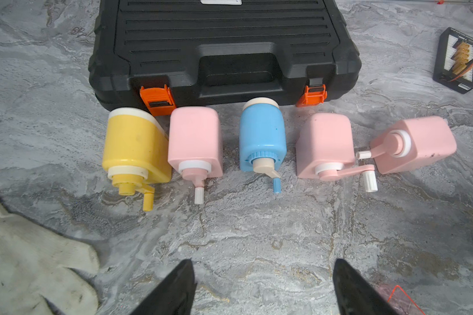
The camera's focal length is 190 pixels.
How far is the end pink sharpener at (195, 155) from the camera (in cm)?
21.9
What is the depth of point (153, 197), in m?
0.258
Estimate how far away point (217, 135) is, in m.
0.216
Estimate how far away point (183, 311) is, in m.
0.084
